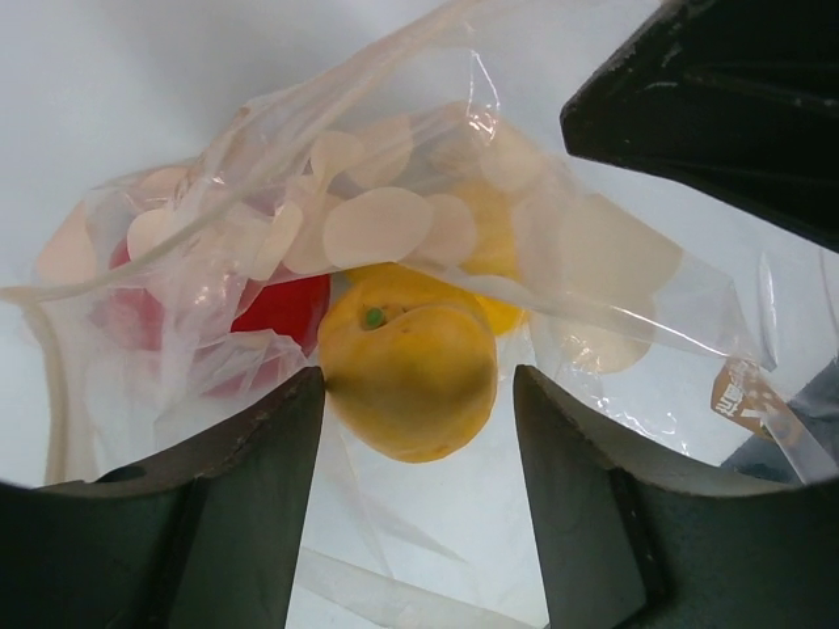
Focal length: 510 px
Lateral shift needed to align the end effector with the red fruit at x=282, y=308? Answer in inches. About 1.9 inches left, I think.
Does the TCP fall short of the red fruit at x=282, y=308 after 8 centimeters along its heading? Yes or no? no
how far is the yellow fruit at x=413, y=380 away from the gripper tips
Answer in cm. 0.8 centimeters in a straight line.
